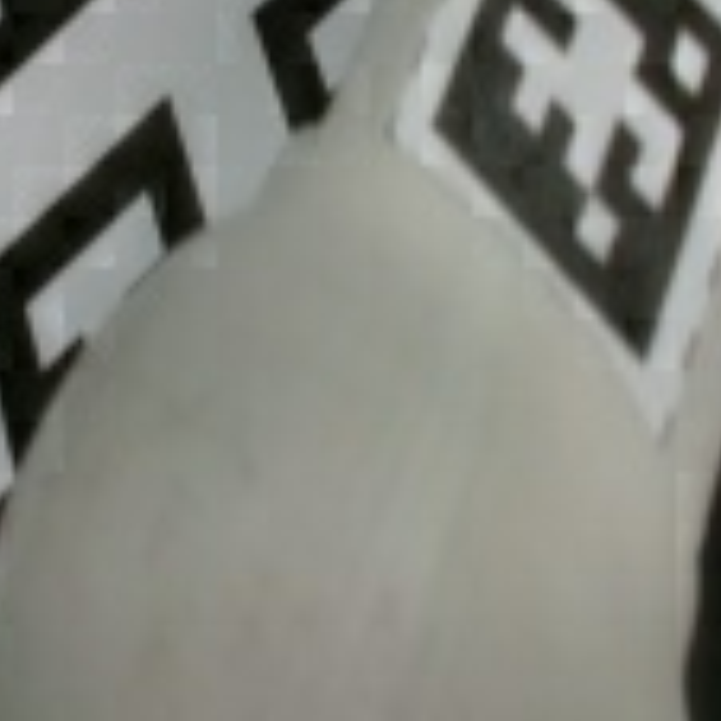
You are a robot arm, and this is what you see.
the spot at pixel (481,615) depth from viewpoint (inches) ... 2.8
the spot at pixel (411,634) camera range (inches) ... 2.7
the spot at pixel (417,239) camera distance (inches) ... 3.1
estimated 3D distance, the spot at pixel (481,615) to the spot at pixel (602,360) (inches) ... 0.7
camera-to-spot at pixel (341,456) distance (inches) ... 2.8
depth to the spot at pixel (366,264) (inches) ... 3.1
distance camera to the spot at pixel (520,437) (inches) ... 3.0
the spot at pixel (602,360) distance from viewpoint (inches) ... 3.2
